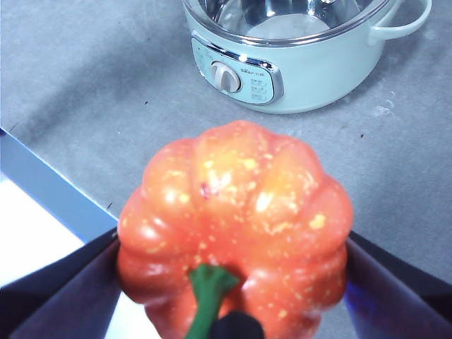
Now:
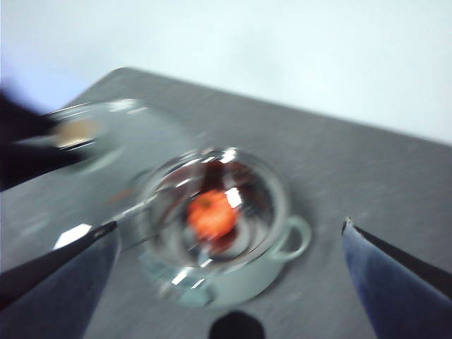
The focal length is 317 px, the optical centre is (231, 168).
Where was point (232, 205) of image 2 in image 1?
out of view
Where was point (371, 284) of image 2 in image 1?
on the gripper
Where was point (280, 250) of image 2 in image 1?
[385, 24]
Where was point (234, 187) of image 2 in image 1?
out of view
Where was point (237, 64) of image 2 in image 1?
out of view
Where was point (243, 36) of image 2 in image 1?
out of view
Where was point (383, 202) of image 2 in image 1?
out of view
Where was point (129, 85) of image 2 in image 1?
out of view
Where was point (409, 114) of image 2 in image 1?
out of view
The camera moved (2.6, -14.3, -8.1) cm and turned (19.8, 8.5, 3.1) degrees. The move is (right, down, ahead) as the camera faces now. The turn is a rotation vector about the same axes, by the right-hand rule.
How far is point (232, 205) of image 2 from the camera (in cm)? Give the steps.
Match in image 1: out of view, so can't triangulate
Depth ≈ 52.0 cm
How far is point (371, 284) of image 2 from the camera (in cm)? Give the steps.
Match in image 1: it moves with the camera, so can't triangulate
Depth ≈ 10.9 cm
